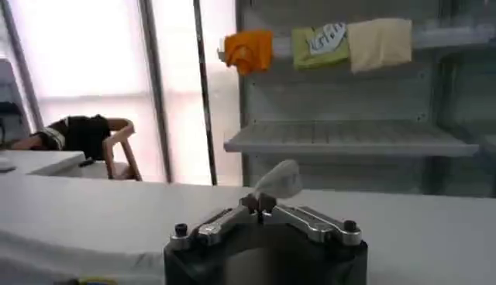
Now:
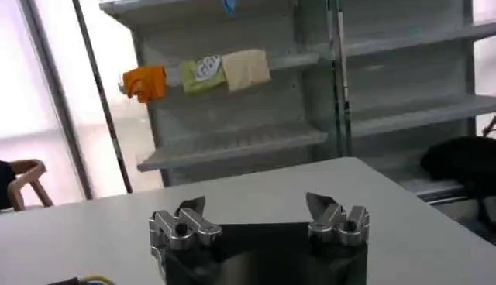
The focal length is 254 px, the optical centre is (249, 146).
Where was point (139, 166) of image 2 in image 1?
[225, 144]
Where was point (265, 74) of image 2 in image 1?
[404, 53]
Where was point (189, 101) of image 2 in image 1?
[286, 79]
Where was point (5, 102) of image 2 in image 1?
[110, 61]
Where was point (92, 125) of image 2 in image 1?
[180, 92]
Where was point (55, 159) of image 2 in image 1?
[142, 121]
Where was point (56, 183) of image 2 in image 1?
[141, 145]
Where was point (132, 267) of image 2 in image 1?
out of view
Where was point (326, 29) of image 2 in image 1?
out of view
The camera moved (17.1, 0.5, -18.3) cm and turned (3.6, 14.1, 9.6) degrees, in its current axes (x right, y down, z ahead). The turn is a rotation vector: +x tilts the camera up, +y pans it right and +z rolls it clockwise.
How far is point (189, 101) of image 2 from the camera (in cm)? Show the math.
In image 1: (286, 79)
Lens distortion: small
With the camera's turn undone = (286, 79) rotated by (-3.6, -14.1, -9.6) degrees = (213, 96)
Shift in x = 213 - 189 = 24 px
Pixels from centre = 213 - 249 = -36 px
Depth = (focal length * move right - pixels from centre * move ahead) / shift = (254 * 17.1 - (-36) * (-18.3)) / 24 = (4343.4 - 658.8) / 24 = 3684.6 / 24 = 153.5 cm
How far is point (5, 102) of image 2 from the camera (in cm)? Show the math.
In image 1: (110, 61)
Lens distortion: small
With the camera's turn undone = (110, 61) rotated by (-3.6, -14.1, -9.6) degrees = (4, 98)
Shift in y = 98 - 102 = -4 px, too small to triangulate
Depth by eye ~ 174.8 cm
